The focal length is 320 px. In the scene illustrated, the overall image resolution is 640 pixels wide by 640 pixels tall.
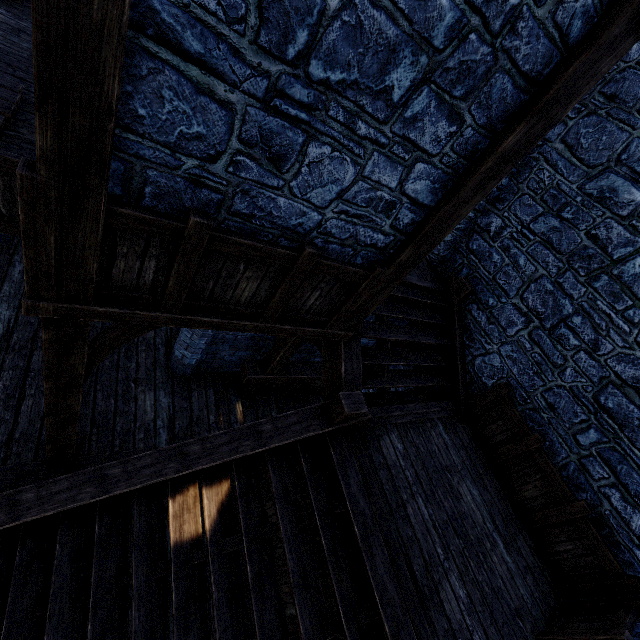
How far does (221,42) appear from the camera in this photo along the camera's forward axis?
1.72 meters

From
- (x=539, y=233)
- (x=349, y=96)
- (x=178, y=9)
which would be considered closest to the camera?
(x=178, y=9)

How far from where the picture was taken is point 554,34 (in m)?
2.19

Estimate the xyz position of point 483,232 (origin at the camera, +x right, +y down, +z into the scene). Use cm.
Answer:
(331, -177, 648)

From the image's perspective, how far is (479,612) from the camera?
390 centimetres

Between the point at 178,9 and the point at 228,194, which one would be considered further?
the point at 228,194

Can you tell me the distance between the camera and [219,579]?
3.40m

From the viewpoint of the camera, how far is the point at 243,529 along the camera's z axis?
3.62 m

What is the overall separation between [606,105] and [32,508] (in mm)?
9559

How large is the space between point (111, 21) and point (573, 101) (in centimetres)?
312

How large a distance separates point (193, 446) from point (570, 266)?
6294 mm

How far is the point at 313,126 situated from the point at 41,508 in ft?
15.6

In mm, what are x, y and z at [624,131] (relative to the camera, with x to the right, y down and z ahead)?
(4613, -2856, 4848)

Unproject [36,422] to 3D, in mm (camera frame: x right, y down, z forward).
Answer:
(-4575, 1654, 5164)

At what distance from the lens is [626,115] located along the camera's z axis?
4848 millimetres

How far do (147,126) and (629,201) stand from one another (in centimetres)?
630

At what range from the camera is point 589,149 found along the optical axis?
5180mm

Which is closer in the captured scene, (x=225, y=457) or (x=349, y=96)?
(x=349, y=96)

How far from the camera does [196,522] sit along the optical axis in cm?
375

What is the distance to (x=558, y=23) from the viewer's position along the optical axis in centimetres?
214

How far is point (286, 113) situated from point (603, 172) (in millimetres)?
5579

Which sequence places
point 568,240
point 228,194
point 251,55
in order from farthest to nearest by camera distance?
point 568,240 > point 228,194 > point 251,55

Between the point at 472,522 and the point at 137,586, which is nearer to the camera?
the point at 137,586
